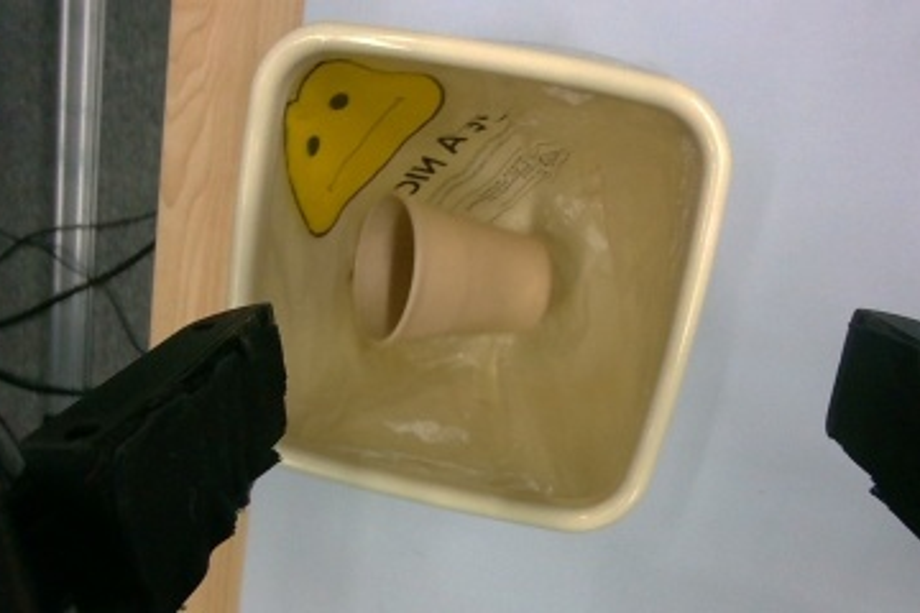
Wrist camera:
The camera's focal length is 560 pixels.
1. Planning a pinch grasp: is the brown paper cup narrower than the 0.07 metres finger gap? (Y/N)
Y.
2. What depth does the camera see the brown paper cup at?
Somewhere near 0.240 metres.
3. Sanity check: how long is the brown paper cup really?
Somewhere around 0.098 metres.
